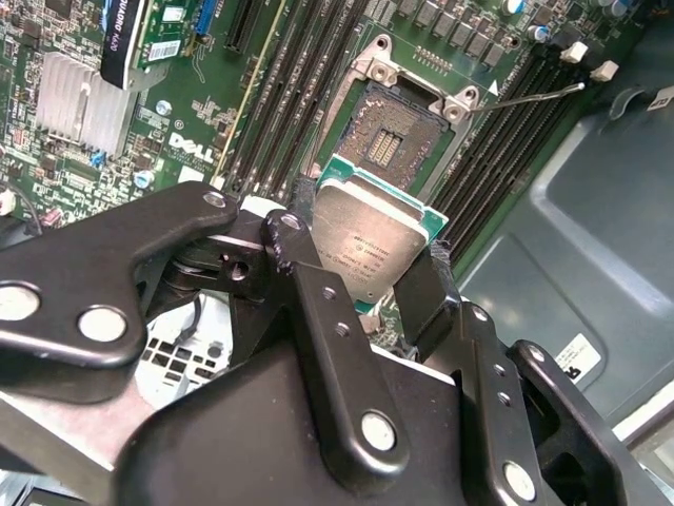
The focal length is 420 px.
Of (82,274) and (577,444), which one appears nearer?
(82,274)

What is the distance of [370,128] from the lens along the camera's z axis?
234 mm

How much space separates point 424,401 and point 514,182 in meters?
0.20

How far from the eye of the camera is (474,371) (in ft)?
0.31

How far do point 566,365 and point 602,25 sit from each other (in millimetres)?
173

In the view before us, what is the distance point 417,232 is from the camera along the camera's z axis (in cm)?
14.0

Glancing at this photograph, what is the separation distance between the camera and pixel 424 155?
9.53 inches

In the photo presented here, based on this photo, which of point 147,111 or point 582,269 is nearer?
point 582,269

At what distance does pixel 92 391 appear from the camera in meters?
0.06

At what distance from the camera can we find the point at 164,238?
8.3 centimetres

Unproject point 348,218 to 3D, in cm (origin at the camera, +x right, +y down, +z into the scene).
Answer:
(0.4, -1.1, 13.8)

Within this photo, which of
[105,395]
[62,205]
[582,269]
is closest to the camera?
[105,395]

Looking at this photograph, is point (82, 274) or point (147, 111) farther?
point (147, 111)

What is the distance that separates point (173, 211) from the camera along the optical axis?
92 mm

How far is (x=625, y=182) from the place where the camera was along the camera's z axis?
0.640 ft

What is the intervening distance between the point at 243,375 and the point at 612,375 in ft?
0.50

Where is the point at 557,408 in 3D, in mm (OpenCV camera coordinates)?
(54, 38, 100)

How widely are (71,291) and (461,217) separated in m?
0.23

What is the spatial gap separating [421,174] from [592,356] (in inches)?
5.18

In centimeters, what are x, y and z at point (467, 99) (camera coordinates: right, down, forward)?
(7.3, -8.3, 22.9)

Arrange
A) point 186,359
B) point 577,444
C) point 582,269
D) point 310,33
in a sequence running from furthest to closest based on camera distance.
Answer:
point 186,359
point 310,33
point 582,269
point 577,444

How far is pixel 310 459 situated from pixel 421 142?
207 millimetres

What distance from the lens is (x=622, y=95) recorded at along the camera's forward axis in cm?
21.0
